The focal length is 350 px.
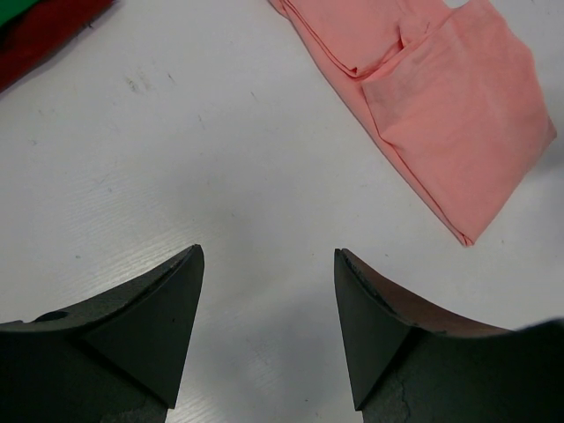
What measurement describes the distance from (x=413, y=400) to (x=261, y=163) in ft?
1.00

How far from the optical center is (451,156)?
37.4 centimetres

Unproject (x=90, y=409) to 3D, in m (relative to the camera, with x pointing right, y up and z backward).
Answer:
(-0.038, -0.039, -0.068)

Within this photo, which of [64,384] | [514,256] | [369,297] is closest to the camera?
[64,384]

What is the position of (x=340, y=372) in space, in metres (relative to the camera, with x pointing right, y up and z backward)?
(0.056, -0.149, -0.322)

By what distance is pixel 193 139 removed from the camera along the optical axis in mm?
344

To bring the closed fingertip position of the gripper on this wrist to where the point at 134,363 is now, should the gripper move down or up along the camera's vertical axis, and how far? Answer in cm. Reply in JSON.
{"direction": "down", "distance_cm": 1.9}

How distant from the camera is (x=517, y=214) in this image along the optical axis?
405mm

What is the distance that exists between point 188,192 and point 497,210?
0.33m

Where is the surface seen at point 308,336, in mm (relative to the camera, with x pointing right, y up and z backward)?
(27, -115, -323)

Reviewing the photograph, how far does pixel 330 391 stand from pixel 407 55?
360 mm

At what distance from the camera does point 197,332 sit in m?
0.30

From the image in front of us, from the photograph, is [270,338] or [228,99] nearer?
[270,338]

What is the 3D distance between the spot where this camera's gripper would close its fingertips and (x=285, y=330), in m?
0.19

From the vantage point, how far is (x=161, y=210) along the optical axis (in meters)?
0.32

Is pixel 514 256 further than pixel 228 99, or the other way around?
pixel 514 256

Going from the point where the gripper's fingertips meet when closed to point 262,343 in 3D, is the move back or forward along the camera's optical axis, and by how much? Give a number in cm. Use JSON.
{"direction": "forward", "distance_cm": 16.4}

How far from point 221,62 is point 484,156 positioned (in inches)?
11.93

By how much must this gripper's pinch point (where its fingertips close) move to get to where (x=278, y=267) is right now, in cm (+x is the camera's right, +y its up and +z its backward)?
(0.3, -3.4, -18.3)

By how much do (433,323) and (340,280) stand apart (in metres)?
0.07

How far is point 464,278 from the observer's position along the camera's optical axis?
371mm

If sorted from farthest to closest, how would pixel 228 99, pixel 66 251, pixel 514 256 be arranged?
1. pixel 514 256
2. pixel 228 99
3. pixel 66 251

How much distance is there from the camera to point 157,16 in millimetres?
366

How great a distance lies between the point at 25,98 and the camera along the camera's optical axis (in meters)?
0.32

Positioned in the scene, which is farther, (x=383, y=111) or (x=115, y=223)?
(x=383, y=111)

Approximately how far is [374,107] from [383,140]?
0.04 metres

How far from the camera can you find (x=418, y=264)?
36.3cm
